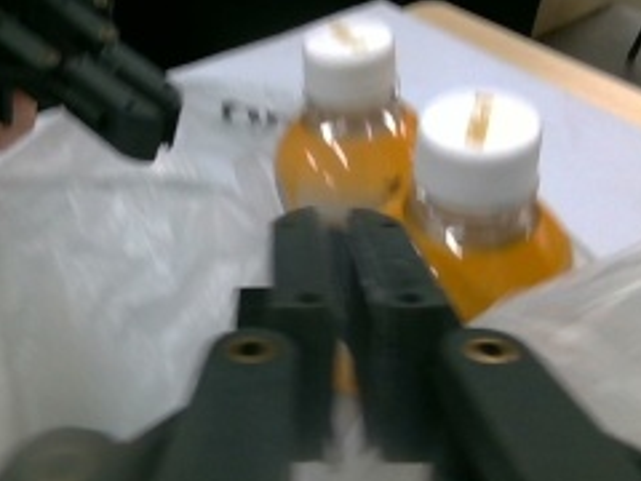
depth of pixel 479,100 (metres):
0.15
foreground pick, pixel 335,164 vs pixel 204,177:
pixel 335,164
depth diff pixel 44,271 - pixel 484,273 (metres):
0.20
